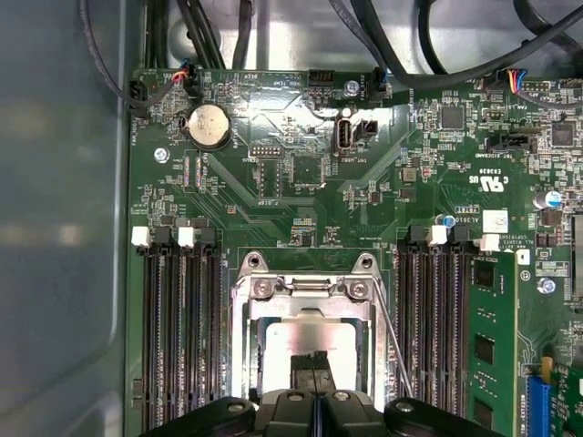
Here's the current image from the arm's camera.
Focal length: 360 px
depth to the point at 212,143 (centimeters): 17.4
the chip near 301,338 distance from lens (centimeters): 17.1
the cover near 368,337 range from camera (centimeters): 17.6
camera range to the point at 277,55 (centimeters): 19.5
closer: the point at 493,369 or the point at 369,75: point at 493,369
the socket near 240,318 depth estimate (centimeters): 17.5
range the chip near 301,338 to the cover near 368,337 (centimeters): 3.3
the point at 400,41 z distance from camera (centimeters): 19.7
